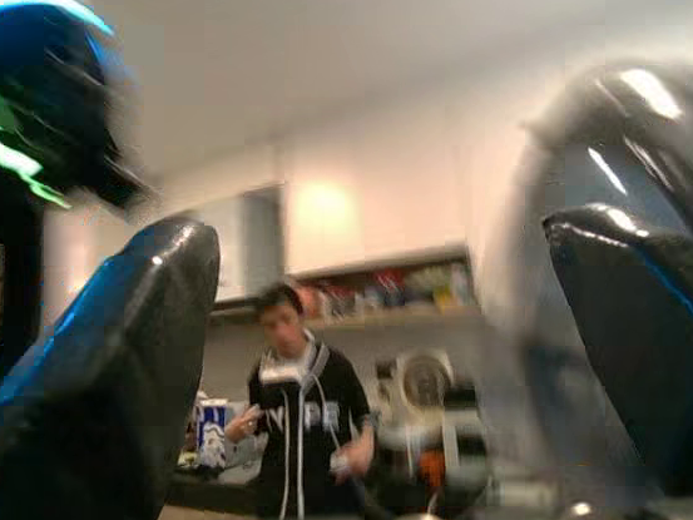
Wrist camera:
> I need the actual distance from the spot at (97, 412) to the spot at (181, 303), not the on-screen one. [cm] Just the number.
1.7
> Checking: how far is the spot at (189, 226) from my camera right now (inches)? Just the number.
3.5
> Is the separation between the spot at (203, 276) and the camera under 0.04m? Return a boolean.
False
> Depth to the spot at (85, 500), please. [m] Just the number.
0.067
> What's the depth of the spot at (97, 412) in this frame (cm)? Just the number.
6.5
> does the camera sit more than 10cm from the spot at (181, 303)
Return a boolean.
False
